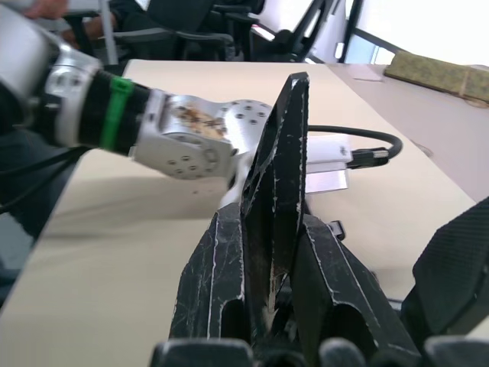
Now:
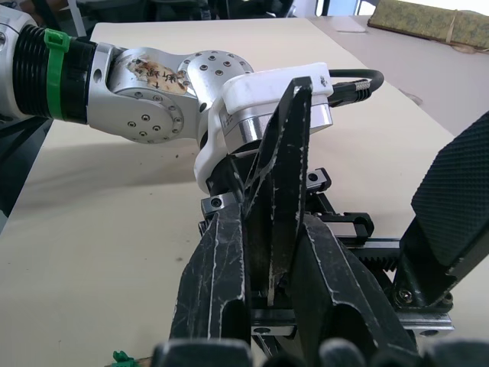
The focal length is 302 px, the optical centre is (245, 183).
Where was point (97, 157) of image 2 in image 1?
[126, 192]
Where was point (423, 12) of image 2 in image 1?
[437, 66]
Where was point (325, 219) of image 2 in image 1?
hidden
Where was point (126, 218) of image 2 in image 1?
[150, 252]
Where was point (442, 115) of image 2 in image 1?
[452, 169]
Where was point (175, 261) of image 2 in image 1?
hidden
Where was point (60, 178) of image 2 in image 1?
[93, 209]
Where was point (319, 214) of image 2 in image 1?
hidden
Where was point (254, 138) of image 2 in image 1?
hidden
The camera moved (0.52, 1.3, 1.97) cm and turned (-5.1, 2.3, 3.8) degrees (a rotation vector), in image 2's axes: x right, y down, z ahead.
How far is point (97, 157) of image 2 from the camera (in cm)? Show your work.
Match in image 1: (126, 192)
Lens distortion: small
With the camera's turn undone = (126, 192) rotated by (5.1, -2.3, -3.8) degrees = (112, 173)
Shift in y = 173 - 157 = 16 px
Pixels from centre = 173 - 183 = -10 px
Depth = (focal length * move down - pixels from centre * move ahead) / shift = (302 * 1.3 - (-10) * 1.97) / 16 = (392.6 - (-19.7)) / 16 = 412.3 / 16 = 25.8 cm
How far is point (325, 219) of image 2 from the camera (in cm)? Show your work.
Match in image 1: hidden, so can't triangulate
Estimated depth ~ 13.1 cm
